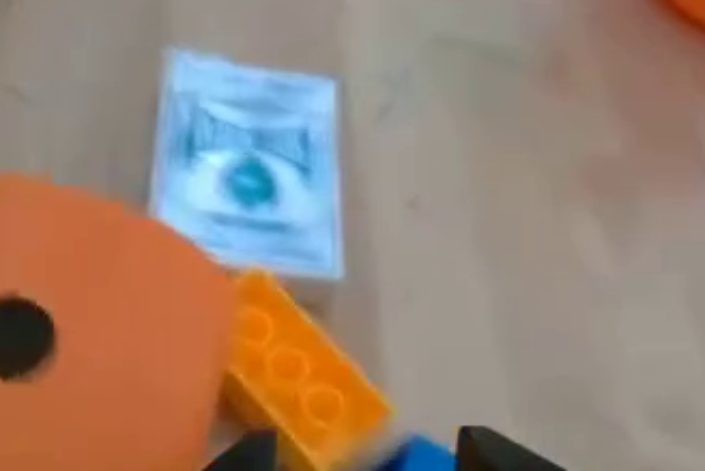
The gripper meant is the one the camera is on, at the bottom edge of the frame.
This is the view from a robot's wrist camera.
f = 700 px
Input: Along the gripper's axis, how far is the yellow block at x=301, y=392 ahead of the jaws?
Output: 0.091 metres.
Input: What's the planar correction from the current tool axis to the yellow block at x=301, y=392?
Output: 0.009 metres left, 0.032 metres down.
